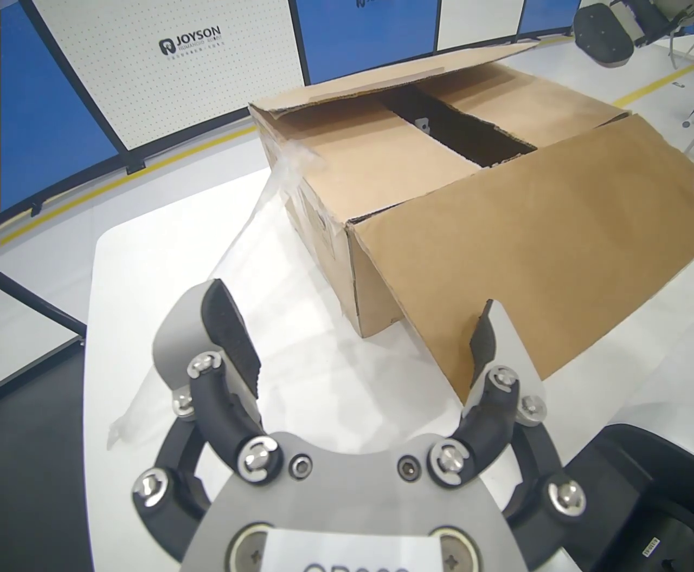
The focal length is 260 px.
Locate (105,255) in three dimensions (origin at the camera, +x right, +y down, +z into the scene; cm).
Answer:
(-38.9, -4.8, 38.6)

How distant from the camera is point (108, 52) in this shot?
132.6cm

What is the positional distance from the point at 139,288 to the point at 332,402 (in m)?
0.31

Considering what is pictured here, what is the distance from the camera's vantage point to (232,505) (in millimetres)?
53

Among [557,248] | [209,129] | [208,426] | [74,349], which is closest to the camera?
[208,426]

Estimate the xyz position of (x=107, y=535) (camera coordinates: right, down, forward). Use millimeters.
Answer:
(-212, 214, 193)

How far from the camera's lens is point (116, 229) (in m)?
0.42

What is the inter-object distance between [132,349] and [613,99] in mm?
3390

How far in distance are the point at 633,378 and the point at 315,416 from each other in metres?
0.32

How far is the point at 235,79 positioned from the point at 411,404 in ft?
7.83

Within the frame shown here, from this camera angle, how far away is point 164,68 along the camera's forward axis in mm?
1527

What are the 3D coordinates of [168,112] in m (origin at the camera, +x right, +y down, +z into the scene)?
(-1.273, -1.196, 1.687)

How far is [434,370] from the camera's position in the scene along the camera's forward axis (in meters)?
0.26

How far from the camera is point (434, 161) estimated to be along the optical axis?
0.611 ft

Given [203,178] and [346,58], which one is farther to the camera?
[346,58]

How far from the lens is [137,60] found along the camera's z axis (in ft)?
4.69

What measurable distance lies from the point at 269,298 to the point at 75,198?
225.8 centimetres

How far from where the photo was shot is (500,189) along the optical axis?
16.2 cm

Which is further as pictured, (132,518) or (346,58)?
(346,58)

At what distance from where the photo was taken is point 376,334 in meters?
0.29

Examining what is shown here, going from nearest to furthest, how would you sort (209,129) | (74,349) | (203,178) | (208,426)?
(208,426) → (74,349) → (203,178) → (209,129)

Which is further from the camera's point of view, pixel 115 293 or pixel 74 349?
pixel 74 349

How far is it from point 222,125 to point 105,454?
7.616 ft
